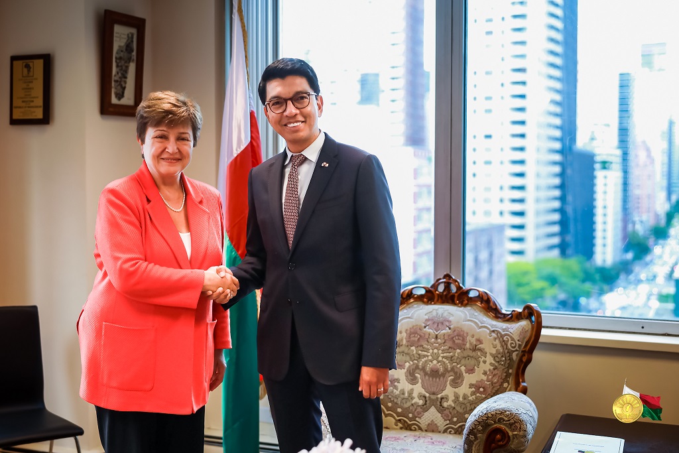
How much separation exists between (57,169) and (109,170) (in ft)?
0.81

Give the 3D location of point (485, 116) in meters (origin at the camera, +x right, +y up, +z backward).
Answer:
(0.70, 0.53, -3.20)

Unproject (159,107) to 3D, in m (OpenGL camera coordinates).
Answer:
(-0.55, 0.36, -2.05)

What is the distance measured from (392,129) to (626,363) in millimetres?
1521

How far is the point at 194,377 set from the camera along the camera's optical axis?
80.7 inches

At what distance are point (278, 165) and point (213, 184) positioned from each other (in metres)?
1.58

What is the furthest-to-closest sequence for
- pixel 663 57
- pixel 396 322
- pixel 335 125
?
pixel 335 125
pixel 663 57
pixel 396 322

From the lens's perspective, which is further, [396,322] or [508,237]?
[508,237]

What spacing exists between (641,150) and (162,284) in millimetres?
2148

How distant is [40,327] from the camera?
10.8 ft

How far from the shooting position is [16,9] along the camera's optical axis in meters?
3.38

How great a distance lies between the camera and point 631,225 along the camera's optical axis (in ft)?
9.69

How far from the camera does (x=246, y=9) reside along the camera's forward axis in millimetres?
3490

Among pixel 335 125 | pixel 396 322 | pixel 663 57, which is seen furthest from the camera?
pixel 335 125

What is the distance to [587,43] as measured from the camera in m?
3.00

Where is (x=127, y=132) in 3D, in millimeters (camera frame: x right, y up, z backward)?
(-1118, 493, -3521)

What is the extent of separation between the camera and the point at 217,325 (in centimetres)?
223

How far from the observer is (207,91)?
3576mm

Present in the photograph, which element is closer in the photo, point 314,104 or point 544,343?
point 314,104

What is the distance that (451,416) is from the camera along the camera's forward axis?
278 centimetres

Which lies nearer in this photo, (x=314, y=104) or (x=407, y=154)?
(x=314, y=104)

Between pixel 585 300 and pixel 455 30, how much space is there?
140 centimetres

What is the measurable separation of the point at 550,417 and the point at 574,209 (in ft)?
3.11
